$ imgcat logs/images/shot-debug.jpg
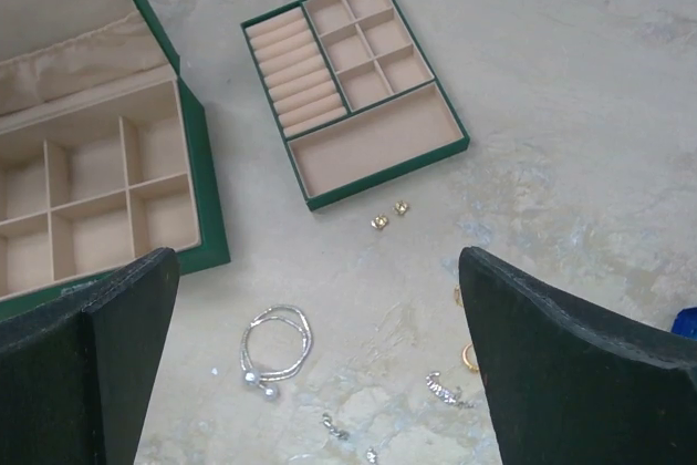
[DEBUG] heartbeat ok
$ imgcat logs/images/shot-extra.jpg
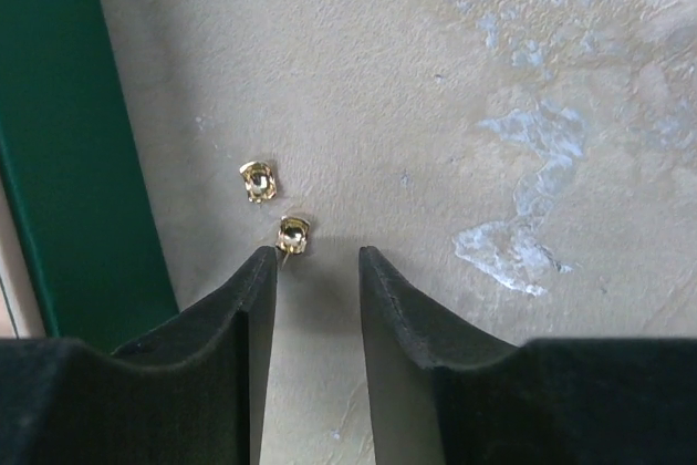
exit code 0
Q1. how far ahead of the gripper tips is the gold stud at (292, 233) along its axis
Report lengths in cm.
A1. roughly 0.8 cm

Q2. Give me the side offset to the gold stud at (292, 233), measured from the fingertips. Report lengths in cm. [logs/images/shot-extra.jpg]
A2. left: 0.8 cm

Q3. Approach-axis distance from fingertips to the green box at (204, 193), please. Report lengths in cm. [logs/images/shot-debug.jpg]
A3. roughly 19.2 cm

